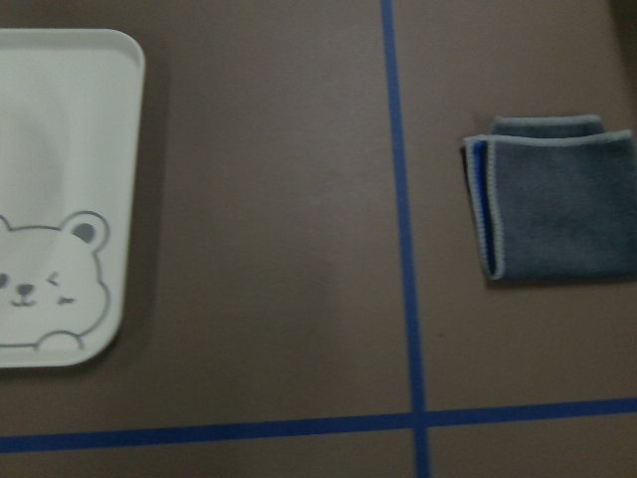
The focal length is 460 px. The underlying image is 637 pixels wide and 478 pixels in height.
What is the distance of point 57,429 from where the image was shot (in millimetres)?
301

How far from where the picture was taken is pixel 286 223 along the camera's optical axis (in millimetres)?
350

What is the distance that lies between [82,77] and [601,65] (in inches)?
17.52

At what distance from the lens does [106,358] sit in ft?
1.03

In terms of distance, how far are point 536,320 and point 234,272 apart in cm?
22.7

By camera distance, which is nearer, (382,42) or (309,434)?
(309,434)

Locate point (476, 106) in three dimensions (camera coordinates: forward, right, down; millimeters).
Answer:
(388, 132, -111)

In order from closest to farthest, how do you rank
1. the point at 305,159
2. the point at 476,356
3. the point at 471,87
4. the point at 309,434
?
the point at 309,434
the point at 476,356
the point at 305,159
the point at 471,87

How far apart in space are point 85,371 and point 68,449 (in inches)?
1.93

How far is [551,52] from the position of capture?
0.41 metres

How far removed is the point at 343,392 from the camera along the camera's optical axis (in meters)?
0.32

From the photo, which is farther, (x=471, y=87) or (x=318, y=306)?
(x=471, y=87)

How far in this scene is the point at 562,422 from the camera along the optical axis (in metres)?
0.32

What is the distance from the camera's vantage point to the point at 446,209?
0.36 metres

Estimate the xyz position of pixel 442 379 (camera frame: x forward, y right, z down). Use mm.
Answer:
(326, 87, 101)

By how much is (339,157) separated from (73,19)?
25.4cm

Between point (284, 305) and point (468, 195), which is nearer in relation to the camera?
point (284, 305)

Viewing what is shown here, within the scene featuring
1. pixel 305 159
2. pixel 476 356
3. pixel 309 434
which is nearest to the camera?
pixel 309 434

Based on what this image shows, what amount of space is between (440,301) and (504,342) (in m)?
0.05

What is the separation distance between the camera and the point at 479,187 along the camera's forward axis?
36.1 centimetres

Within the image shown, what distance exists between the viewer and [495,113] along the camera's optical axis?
38.7cm

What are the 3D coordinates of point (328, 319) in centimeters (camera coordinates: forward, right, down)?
(33.2, 0.7, 5.9)

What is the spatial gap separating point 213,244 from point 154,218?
1.91 inches
